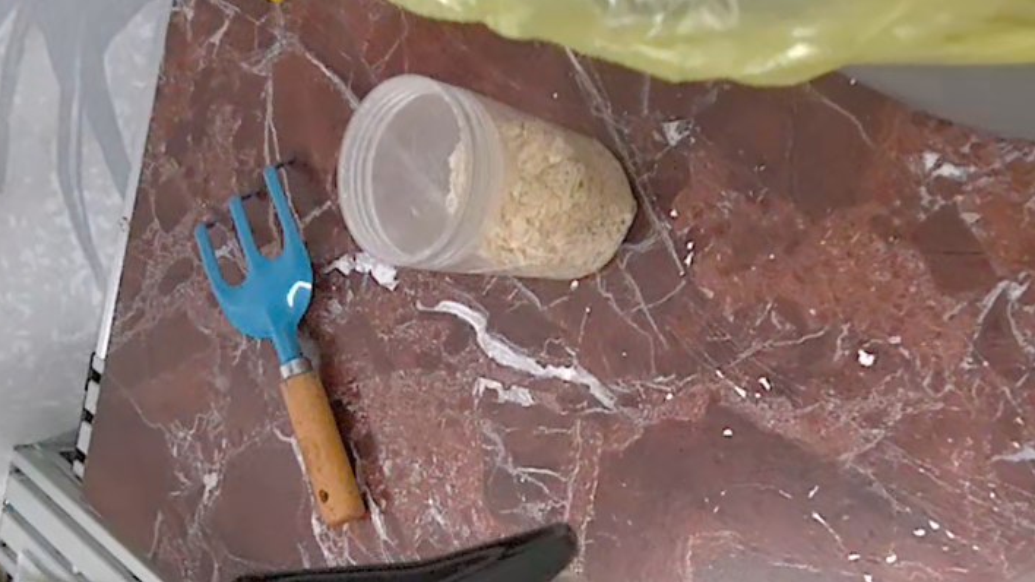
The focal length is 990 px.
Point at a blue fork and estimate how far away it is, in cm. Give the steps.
Location: (262, 301)
Endpoints: (235, 197), (344, 523)
Size in pixels = √((344 - 235)² + (523 - 197)²) = 344 px
Actual size ≈ 18.4 cm
Distance = focal length × actual size / size in pixels = 990 × 18.4 / 344 = 53.0 cm
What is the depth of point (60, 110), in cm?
68.0
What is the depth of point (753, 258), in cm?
41.2
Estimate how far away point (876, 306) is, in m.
0.38
